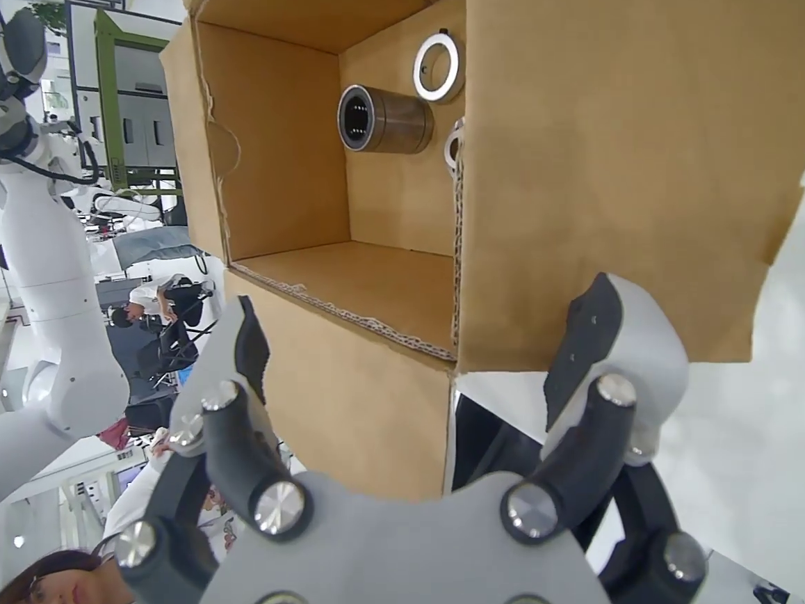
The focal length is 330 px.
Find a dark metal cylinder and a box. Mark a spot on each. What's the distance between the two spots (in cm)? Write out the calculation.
Dark metal cylinder: pixel (377, 120), depth: about 25.2 cm
Box: pixel (639, 100), depth: about 10.5 cm
Gap across the image: about 12.2 cm
Depth gap = 25.2 - 10.5 = 14.7 cm
Straight-line distance = sqrt(gap across the image^2 + depth gap^2) = sqrt(12.2^2 + 14.7^2) = 19.1 cm
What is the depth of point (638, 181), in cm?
11.0
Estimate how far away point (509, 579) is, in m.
0.050
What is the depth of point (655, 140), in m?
0.108
